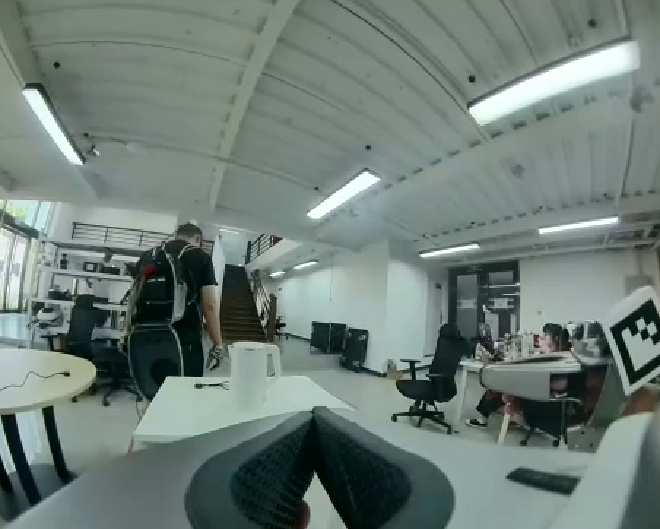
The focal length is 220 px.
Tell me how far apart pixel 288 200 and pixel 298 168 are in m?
0.790

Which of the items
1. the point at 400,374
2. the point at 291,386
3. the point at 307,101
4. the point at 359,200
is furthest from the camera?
the point at 400,374

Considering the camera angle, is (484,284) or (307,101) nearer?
(307,101)

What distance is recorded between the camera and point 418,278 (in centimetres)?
446.8

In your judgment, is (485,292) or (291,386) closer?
(291,386)

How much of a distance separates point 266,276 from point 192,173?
4030 millimetres

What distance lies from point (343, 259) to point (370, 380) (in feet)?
8.715

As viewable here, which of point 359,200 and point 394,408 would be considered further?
point 359,200

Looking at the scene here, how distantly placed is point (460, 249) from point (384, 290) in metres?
1.459

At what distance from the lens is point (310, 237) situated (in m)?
4.168

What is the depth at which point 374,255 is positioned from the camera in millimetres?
4314

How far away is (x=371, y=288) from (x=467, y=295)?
2.545 metres

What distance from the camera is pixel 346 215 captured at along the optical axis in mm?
3366

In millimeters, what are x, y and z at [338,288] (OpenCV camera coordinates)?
(186, 539, 4950)

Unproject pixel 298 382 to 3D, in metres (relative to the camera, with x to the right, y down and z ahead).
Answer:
(-0.164, 0.635, 1.069)

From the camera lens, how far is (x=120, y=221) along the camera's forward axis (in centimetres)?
425.3

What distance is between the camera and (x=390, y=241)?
4133mm

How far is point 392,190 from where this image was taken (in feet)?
8.895

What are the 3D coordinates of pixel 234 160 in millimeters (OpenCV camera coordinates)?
(-1036, -1205, 2280)

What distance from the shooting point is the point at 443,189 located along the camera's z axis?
259.4 cm

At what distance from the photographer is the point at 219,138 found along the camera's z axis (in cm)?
194.1

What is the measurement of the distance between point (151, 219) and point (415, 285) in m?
6.472

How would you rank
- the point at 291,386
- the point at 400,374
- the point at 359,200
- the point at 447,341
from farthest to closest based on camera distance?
the point at 400,374 > the point at 359,200 > the point at 447,341 > the point at 291,386
